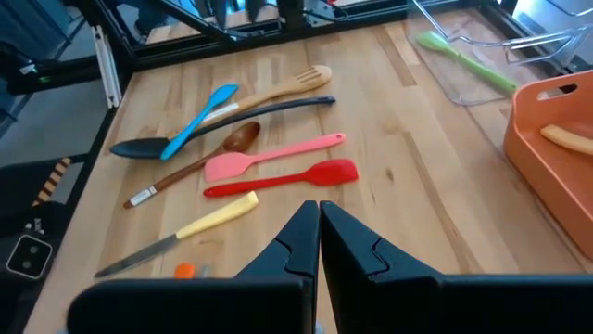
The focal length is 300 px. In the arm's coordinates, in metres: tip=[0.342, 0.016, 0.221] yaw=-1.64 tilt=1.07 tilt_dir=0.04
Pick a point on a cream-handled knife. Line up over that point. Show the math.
Cream-handled knife: pixel (181, 231)
Going straight down, the gripper lands: below the image
Offset right in the image: about -0.200 m
Offset up in the image: about 0.122 m
Image right, in the arm's axes = (cos(yaw), sin(yaw)) = (cos(-1.64), sin(-1.64)) = (-0.069, -0.998)
Image up, in the arm's axes = (-sin(yaw), cos(yaw)) = (0.998, -0.069)
Move = offset right * image right + offset up * image up = -0.200 * (-0.069, -0.998) + 0.122 * (0.998, -0.069) = (0.136, 0.191) m
Target = tip + move = (0.342, 0.016) + (0.136, 0.191) = (0.478, 0.207) m
Length of the move = sqrt(0.136^2 + 0.191^2) = 0.234 m
Lined up already (within 0.02 m)? 0.234 >= 0.02, so no
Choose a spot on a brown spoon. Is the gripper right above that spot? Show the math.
Brown spoon: pixel (200, 163)
Going straight down, the gripper lands: below the image
Offset right in the image: about -0.197 m
Offset up in the image: about 0.232 m
Image right, in the arm's axes = (cos(yaw), sin(yaw)) = (cos(-1.64), sin(-1.64)) = (-0.069, -0.998)
Image up, in the arm's axes = (-sin(yaw), cos(yaw)) = (0.998, -0.069)
Move = offset right * image right + offset up * image up = -0.197 * (-0.069, -0.998) + 0.232 * (0.998, -0.069) = (0.245, 0.181) m
Target = tip + move = (0.342, 0.016) + (0.245, 0.181) = (0.587, 0.197) m
Length of the move = sqrt(0.245^2 + 0.181^2) = 0.305 m
Lined up (within 0.02 m)? 0.305 >= 0.02, so no
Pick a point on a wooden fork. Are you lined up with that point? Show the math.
Wooden fork: pixel (277, 88)
Going straight down, the gripper lands: below the image
Offset right in the image: about -0.086 m
Offset up in the image: about 0.381 m
Image right, in the arm's axes = (cos(yaw), sin(yaw)) = (cos(-1.64), sin(-1.64)) = (-0.069, -0.998)
Image up, in the arm's axes = (-sin(yaw), cos(yaw)) = (0.998, -0.069)
Move = offset right * image right + offset up * image up = -0.086 * (-0.069, -0.998) + 0.381 * (0.998, -0.069) = (0.386, 0.060) m
Target = tip + move = (0.342, 0.016) + (0.386, 0.060) = (0.728, 0.076) m
Length of the move = sqrt(0.386^2 + 0.060^2) = 0.391 m
Lined up (within 0.02 m)? 0.391 >= 0.02, so no
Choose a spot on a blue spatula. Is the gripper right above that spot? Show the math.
Blue spatula: pixel (200, 117)
Going straight down, the gripper lands: below the image
Offset right in the image: about -0.208 m
Offset up in the image: about 0.318 m
Image right, in the arm's axes = (cos(yaw), sin(yaw)) = (cos(-1.64), sin(-1.64)) = (-0.069, -0.998)
Image up, in the arm's axes = (-sin(yaw), cos(yaw)) = (0.998, -0.069)
Move = offset right * image right + offset up * image up = -0.208 * (-0.069, -0.998) + 0.318 * (0.998, -0.069) = (0.332, 0.186) m
Target = tip + move = (0.342, 0.016) + (0.332, 0.186) = (0.674, 0.202) m
Length of the move = sqrt(0.332^2 + 0.186^2) = 0.381 m
Lined up (within 0.02 m)? 0.381 >= 0.02, so no
